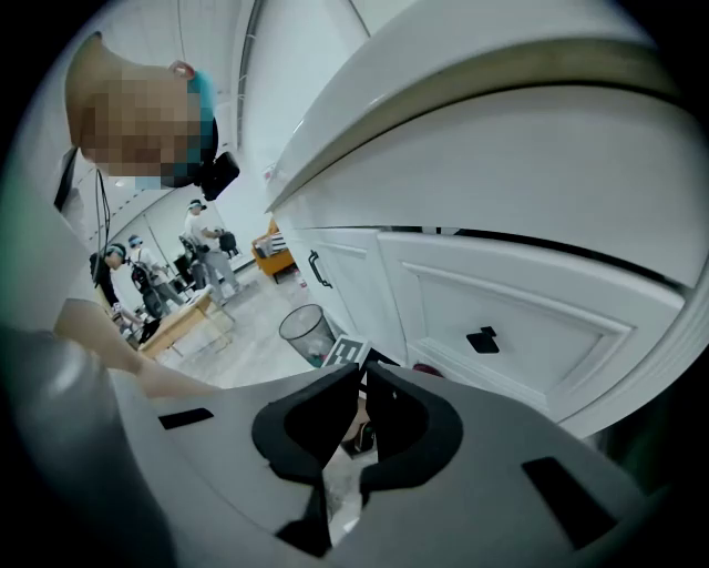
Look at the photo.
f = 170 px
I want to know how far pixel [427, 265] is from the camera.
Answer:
6.5 inches
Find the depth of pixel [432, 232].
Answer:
5.9 inches
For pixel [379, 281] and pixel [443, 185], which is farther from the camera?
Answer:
pixel [379, 281]
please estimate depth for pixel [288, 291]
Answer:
66.8 inches
